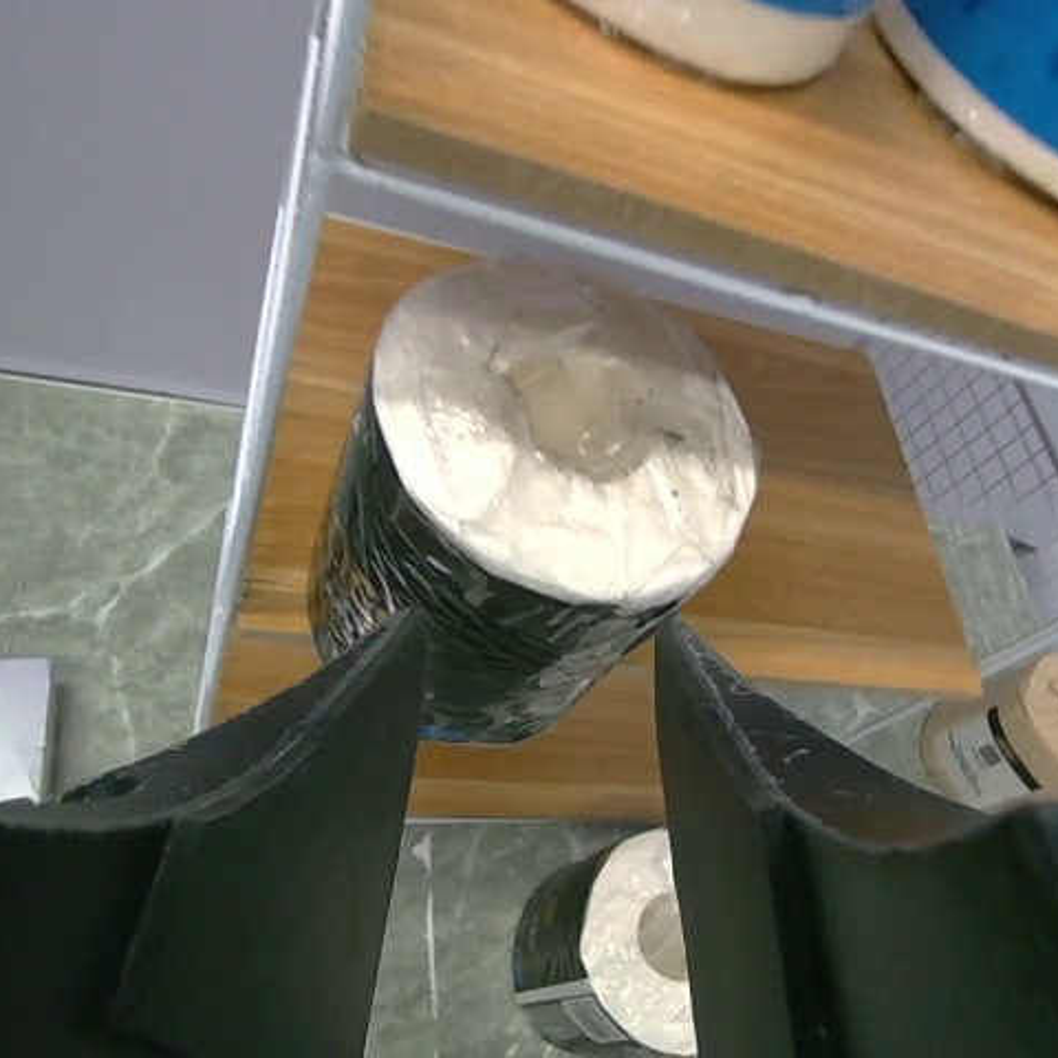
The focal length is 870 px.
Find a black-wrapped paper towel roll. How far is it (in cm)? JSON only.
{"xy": [547, 472], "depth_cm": 18.8}
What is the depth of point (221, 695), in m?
0.467
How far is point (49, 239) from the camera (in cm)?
45.4
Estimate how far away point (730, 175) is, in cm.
16.2
